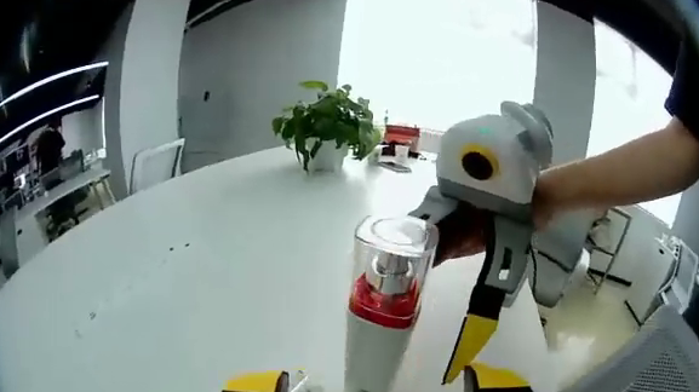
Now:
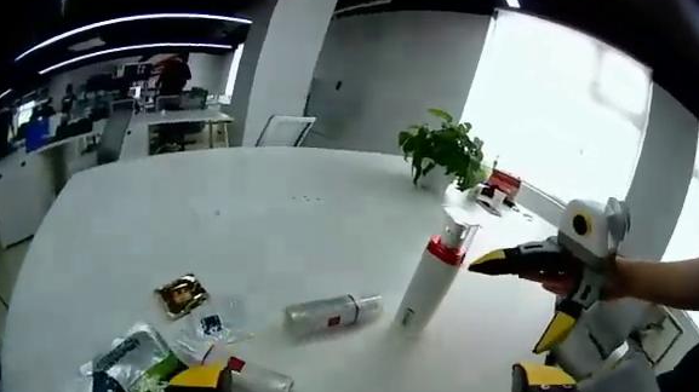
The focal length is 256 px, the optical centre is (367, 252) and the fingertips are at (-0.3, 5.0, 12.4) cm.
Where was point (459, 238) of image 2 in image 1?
[401, 278]
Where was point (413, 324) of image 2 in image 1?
out of view
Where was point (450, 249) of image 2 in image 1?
[391, 299]
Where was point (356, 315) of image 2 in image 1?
out of view
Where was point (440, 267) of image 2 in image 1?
[385, 335]
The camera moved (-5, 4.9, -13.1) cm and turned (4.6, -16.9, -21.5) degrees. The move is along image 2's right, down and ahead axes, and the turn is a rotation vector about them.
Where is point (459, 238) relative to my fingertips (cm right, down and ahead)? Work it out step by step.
Same point in image 1: (401, 278)
Lens distortion: small
With the camera's turn undone = (401, 278) rotated by (-4.6, 16.9, 21.5) degrees = (465, 328)
Disparity in y = 328 − 238 = 90 px
Pixels from centre = 328 − 252 = 76 px
Depth = (focal length × move down − pixels from centre × move ahead) / disparity = (256 × 4.9 − 76 × (-13.1)) / 90 = (1254.4 − (-995.6)) / 90 = 2250 / 90 = 25.0 cm
Right of the camera ≈ 9.4 cm
Down from the camera ≈ -1.4 cm
From the fingertips = (right, down, depth) − fingertips = (9.4, -1.4, 25.0) − (-0.3, 5.0, 12.4) = (9.7, -6.4, 12.6) cm
Would closing now pinch that exact spot? no
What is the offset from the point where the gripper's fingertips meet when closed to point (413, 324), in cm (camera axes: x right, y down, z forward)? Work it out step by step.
Same point in image 1: out of view, so can't triangulate
Depth ≈ 29.9 cm
Right of the camera ≈ 5.6 cm
Down from the camera ≈ 8.8 cm
From the fingertips = (right, down, depth) − fingertips = (5.6, 8.8, 29.9) − (-0.3, 5.0, 12.4) = (5.9, 3.8, 17.5) cm
Would closing now pinch that exact spot? no
